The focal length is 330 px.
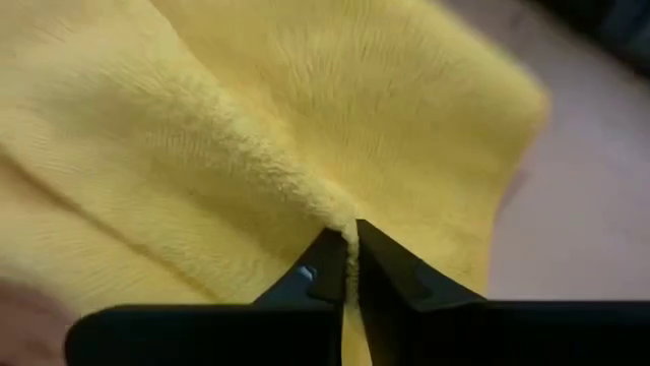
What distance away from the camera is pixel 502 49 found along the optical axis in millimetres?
126

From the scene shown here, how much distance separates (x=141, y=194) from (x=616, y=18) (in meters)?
0.172

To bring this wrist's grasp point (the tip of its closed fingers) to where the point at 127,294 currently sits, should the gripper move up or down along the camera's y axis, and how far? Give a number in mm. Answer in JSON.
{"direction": "down", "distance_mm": 21}

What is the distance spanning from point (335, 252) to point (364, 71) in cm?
7.2

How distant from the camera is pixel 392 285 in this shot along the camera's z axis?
0.065 meters

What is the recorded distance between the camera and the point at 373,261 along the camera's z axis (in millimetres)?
78

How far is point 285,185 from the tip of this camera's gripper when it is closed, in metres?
0.029

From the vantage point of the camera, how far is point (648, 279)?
0.475 feet

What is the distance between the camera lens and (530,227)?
14.0 cm

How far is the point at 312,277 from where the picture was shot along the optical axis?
6.8 centimetres

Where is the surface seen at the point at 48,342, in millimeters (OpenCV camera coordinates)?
(-104, 61, 124)

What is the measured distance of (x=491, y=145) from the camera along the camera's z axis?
0.127 metres

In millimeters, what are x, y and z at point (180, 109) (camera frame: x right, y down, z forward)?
(-47, -24, 110)

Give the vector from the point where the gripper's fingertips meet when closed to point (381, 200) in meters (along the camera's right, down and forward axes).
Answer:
(0.013, -0.010, 0.022)

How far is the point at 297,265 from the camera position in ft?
0.239

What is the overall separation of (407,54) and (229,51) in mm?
65

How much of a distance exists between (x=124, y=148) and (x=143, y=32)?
0.135 feet

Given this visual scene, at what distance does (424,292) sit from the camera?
6.1 cm

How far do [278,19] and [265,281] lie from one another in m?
0.094

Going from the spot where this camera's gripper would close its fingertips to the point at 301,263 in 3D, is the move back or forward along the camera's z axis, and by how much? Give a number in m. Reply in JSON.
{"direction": "back", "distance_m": 0.035}

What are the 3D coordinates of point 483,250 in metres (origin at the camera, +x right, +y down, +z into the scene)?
(0.066, 0.029, 0.134)

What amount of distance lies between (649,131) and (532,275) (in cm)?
7.4
